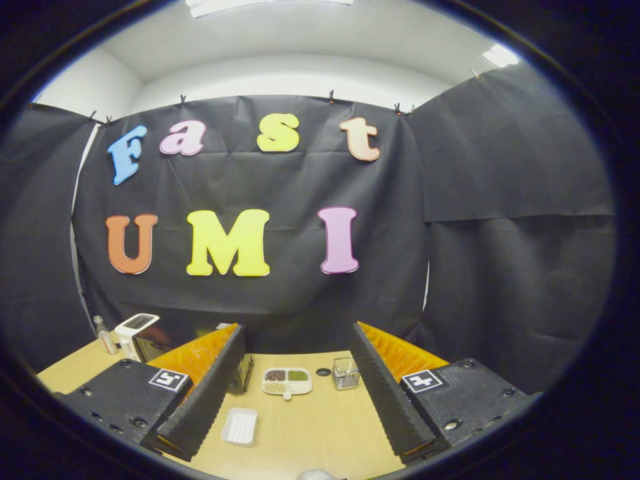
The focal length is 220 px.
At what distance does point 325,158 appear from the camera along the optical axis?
869 millimetres

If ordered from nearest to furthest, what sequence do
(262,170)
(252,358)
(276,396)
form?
(276,396) < (252,358) < (262,170)

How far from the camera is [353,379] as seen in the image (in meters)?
0.501

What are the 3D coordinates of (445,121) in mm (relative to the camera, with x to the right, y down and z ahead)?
(569, -593, 671)

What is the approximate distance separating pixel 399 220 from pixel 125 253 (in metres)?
1.240

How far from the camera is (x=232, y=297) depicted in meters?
0.770

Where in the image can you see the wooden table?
[309, 433]

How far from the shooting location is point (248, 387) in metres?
0.480

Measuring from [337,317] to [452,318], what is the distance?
0.499 m

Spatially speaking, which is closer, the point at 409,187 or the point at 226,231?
the point at 226,231

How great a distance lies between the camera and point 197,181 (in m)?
0.768

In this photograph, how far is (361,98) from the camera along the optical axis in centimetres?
88.7

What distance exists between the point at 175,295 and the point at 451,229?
1.176 metres

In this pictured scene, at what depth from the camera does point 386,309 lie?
0.873 m

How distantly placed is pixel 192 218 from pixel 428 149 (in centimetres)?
110.6

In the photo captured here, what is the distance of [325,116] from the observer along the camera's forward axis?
876 mm

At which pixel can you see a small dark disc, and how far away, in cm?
(323, 371), 61.0 cm

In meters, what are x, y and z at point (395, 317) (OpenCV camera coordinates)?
(0.347, 0.399, 0.873)

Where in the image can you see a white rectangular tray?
(240, 427)

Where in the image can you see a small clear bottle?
(103, 335)

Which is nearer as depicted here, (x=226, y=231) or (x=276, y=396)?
(x=276, y=396)

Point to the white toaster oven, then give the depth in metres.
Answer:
[137,335], 0.388 metres
